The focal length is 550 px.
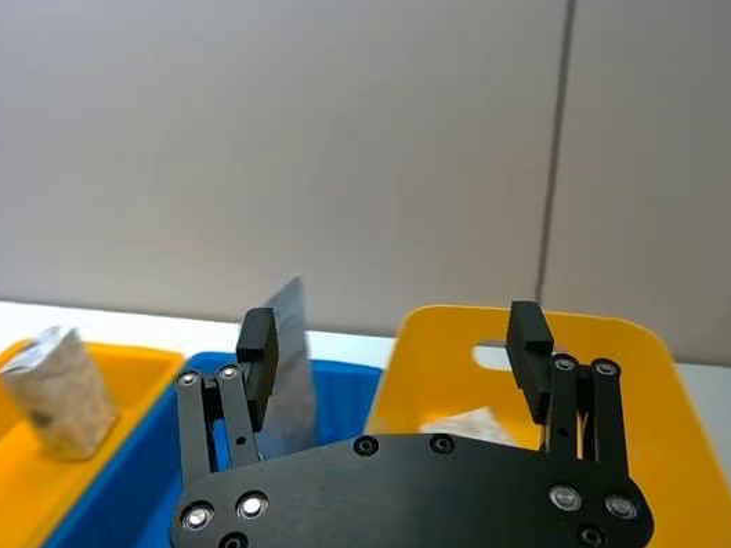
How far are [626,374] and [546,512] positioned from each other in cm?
38.0

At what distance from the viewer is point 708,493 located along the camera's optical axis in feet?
1.01

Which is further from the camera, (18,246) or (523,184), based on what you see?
(18,246)

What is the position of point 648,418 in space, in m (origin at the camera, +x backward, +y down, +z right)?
(-0.402, 0.108, 0.211)

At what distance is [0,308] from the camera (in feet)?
2.32

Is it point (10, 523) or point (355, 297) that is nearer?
point (10, 523)

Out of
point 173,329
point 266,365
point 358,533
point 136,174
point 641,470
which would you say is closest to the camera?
point 358,533

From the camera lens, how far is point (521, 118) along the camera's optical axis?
19.59 inches

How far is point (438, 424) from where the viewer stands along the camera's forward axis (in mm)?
480

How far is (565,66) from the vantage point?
46.9 centimetres

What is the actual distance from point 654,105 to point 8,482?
636mm

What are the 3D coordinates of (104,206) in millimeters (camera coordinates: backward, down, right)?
(-636, -80, -307)

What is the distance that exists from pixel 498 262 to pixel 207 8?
0.38 metres

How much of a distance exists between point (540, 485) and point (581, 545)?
14 millimetres

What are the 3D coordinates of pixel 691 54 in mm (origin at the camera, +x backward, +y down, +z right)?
(-445, -185, 275)

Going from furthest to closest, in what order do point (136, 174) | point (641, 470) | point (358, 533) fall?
point (136, 174), point (641, 470), point (358, 533)

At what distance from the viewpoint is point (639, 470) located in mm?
408

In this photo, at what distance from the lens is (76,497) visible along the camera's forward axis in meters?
0.34

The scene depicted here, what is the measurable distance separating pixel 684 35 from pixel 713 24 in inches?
0.85

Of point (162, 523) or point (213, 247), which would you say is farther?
point (213, 247)

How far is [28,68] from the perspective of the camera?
0.57m

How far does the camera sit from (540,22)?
455 mm

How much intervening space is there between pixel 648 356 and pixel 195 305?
20.08 inches
